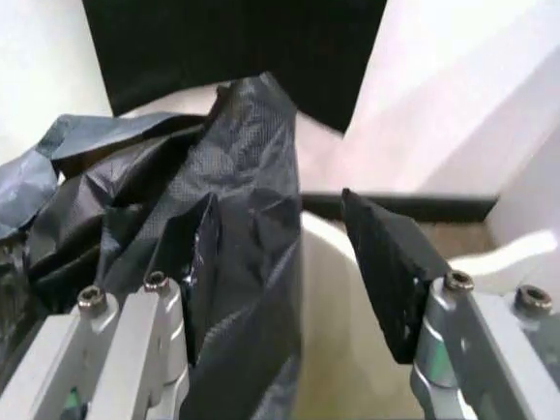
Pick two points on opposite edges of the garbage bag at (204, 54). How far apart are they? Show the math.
Actual size ~ 27.7 cm
Edge pixels: (97, 54), (369, 54)
Size in pixels = 369 - 97 = 272 px
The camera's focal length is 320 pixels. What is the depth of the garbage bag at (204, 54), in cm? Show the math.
Depth = focal length * actual size / size in pixels = 320 * 27.7 / 272 = 32.6 cm
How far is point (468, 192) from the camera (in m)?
0.54
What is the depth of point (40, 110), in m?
0.43
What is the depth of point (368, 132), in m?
0.46
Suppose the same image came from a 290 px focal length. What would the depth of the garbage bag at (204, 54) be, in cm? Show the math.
Depth = focal length * actual size / size in pixels = 290 * 27.7 / 272 = 29.5 cm
